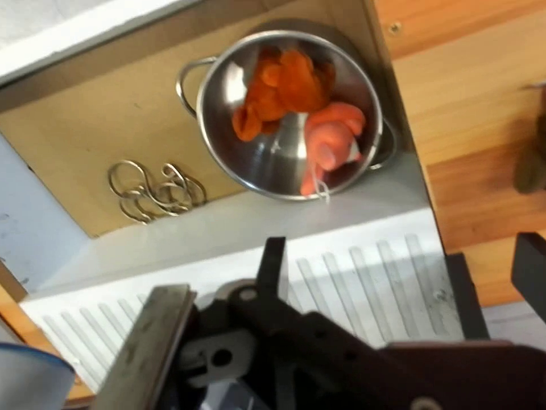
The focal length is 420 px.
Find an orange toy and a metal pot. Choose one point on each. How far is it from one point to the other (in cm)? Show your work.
Orange toy: at (335, 124), depth: about 28.7 cm
Metal pot: at (264, 163), depth: about 31.4 cm
Gap in the image plane: about 5.9 cm
Depth gap = 31.4 - 28.7 = 2.7 cm
Total distance = sqrt(gap in the image plane^2 + depth gap^2) = sqrt(5.9^2 + 2.7^2) = 6.5 cm
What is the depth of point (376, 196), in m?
0.28
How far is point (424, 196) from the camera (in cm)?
26.1
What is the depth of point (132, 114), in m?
0.34
